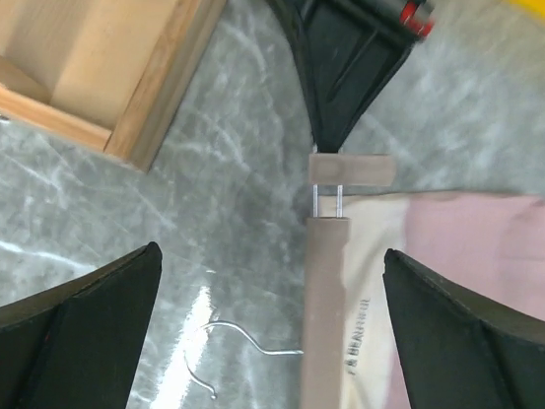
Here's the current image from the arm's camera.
- point x=251, y=225 depth from viewpoint: 32.1 cm.
- front-most of point x=123, y=253, point x=374, y=169: Point x=374, y=169.
- measured distance point x=123, y=253 to point x=266, y=52: 21.0 cm.
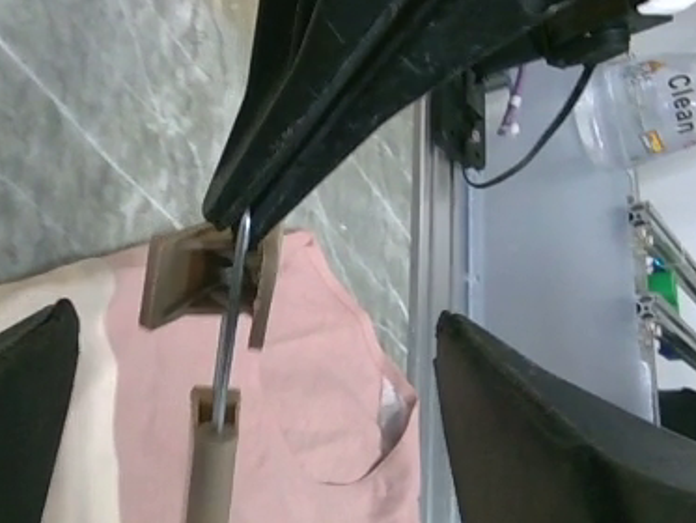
- point x=200, y=514 depth from viewpoint: 16.0 cm.
- front-most of point x=13, y=269, point x=417, y=363: Point x=13, y=269.
- measured distance point x=13, y=269 to point x=577, y=411: 21.3 cm.
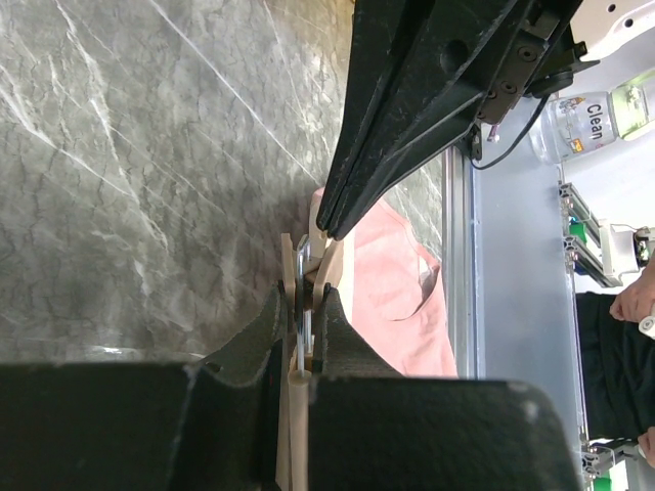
- point x=279, y=197 depth from viewpoint: 28.0 cm.
- front-most of point x=219, y=455, point x=609, y=28: Point x=219, y=455.
- measured distance point x=601, y=365 to point x=365, y=351: 113.0 cm.
